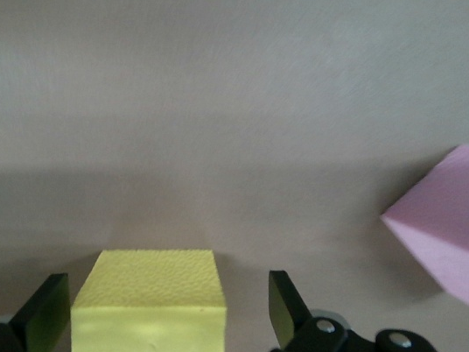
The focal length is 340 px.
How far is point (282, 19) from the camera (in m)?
0.179
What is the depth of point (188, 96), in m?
0.179
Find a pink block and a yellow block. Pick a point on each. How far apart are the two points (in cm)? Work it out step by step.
Pink block: at (428, 219), depth ≈ 16.2 cm
Yellow block: at (150, 306), depth ≈ 12.6 cm
Difference across the image ≈ 13.2 cm
Depth difference = 16.2 − 12.6 = 3.6 cm
Total distance = √(difference across the image² + depth difference²) = √(13.2² + 3.6²) = 13.7 cm
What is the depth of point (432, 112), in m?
0.187
